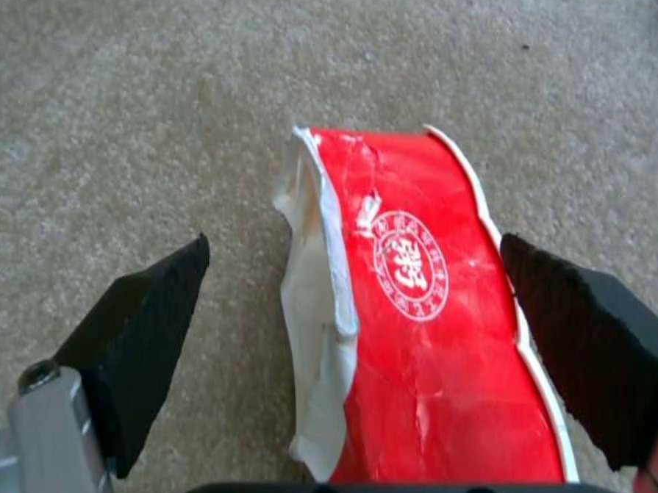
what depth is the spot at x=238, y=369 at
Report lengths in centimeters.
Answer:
From the viewpoint of this photo, the spot at x=238, y=369 is 14.3 centimeters away.
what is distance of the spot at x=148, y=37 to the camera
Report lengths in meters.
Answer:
Measured from the camera, the spot at x=148, y=37 is 0.239 meters away.
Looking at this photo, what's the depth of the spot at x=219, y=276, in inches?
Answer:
The distance between the lens and the spot at x=219, y=276 is 6.3 inches.
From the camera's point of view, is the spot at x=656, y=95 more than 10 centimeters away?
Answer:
Yep.
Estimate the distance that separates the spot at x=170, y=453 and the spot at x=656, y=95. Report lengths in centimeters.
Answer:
As the crow flies, the spot at x=170, y=453 to the spot at x=656, y=95 is 29.2 centimeters.
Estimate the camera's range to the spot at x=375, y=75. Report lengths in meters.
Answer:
The distance between the lens and the spot at x=375, y=75 is 0.218 meters.
